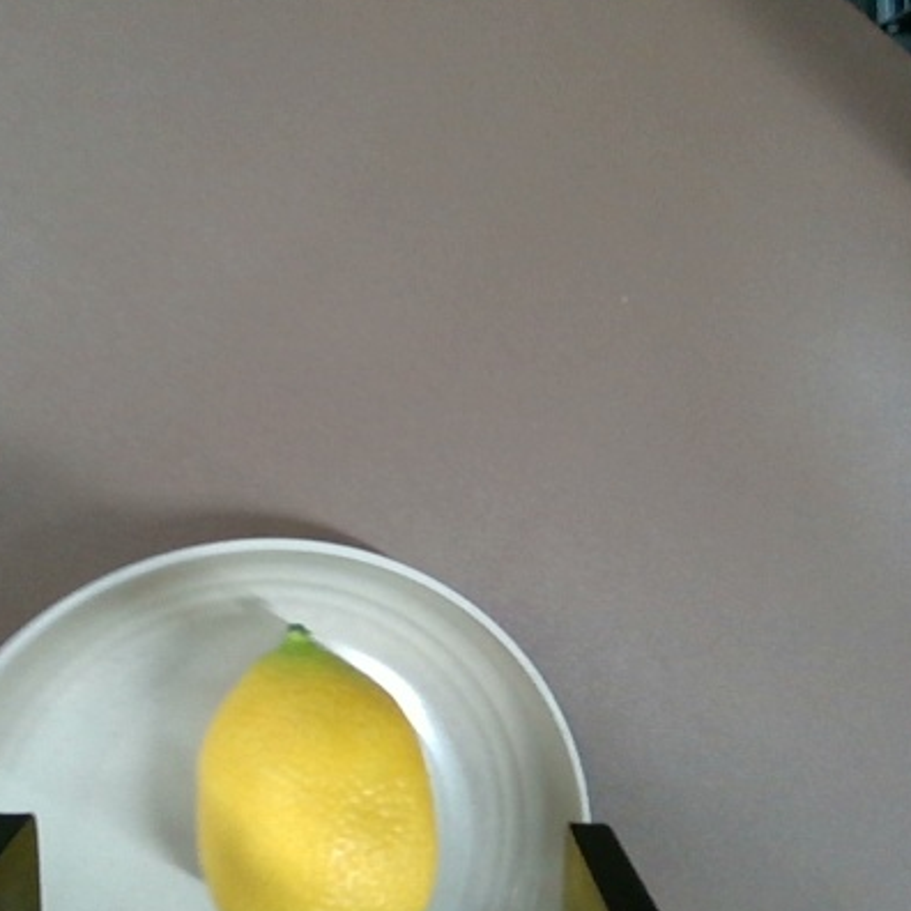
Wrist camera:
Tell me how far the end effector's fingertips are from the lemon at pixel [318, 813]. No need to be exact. 5 cm, roughly.
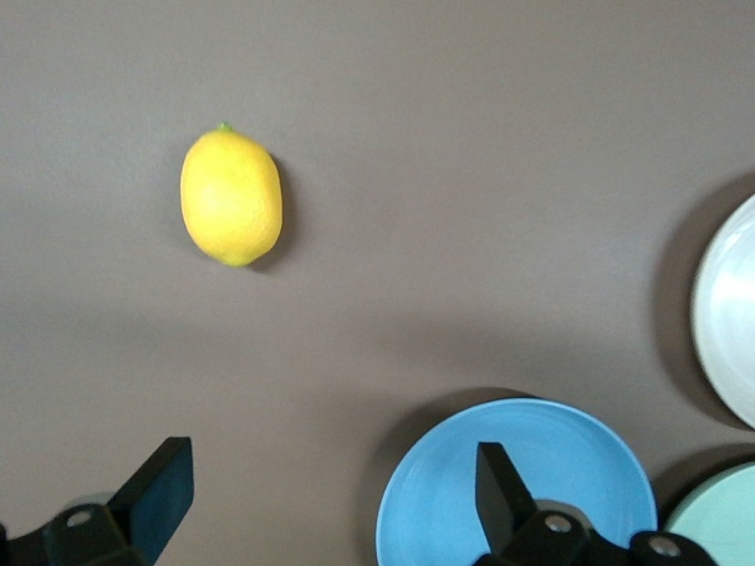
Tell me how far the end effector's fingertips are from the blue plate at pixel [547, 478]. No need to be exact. 25 cm, roughly.
